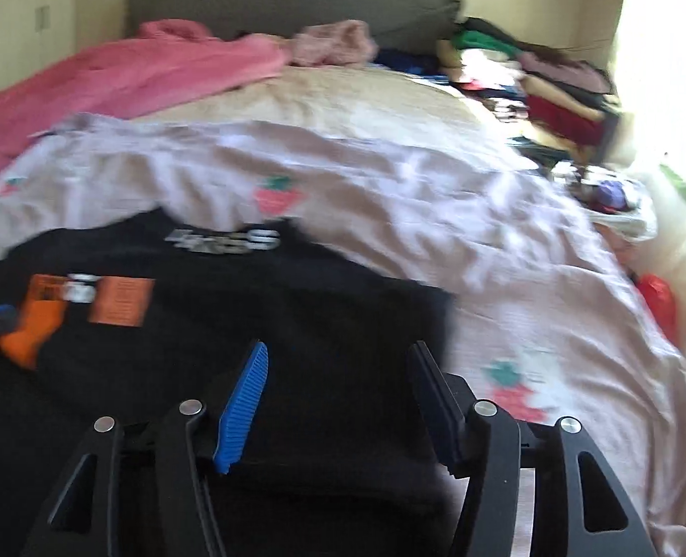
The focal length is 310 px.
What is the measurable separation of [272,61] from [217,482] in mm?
1085

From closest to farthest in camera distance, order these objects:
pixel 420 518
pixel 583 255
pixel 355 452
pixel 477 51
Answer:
pixel 420 518, pixel 355 452, pixel 583 255, pixel 477 51

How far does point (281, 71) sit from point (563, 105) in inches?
52.22

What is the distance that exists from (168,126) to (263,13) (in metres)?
1.522

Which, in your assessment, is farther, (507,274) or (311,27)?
(311,27)

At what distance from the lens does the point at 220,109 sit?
1.919 ft

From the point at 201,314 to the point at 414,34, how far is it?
1881mm

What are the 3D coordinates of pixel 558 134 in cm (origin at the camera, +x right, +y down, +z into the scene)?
(107.4, -70.2, 112.7)

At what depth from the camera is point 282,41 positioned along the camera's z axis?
1210 mm

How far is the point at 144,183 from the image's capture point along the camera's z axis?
294 mm

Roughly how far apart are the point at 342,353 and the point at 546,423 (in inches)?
6.49

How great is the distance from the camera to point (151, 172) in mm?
301

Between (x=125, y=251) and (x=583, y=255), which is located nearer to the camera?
(x=125, y=251)

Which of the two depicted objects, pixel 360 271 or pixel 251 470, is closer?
pixel 251 470

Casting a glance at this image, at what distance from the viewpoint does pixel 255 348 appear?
4.26 inches

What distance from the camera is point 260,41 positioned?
827 millimetres

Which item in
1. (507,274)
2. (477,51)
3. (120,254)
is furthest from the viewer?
(477,51)

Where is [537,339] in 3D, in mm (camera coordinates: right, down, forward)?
(170, 54, 227)

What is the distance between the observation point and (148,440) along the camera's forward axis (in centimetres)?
6.2

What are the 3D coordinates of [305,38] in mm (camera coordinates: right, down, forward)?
(-173, -1129, 1120)

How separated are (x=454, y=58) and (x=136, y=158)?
5.257 feet

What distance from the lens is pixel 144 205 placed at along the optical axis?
0.276 m

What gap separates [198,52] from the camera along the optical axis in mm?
656
